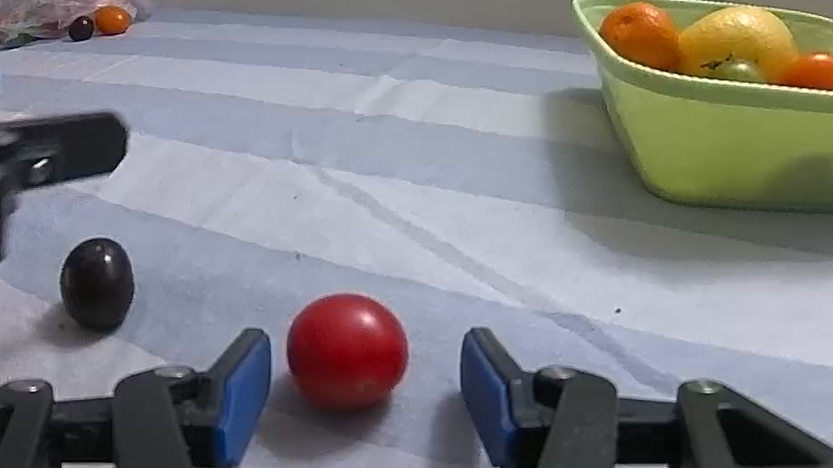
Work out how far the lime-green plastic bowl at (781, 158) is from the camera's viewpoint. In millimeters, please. Approximately 205mm
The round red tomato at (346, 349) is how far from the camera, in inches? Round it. Approximately 5in
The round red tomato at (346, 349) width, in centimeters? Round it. Approximately 3cm
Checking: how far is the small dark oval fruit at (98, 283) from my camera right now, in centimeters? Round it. Approximately 19cm
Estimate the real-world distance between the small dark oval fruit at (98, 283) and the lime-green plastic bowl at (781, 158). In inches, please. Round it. Approximately 9in
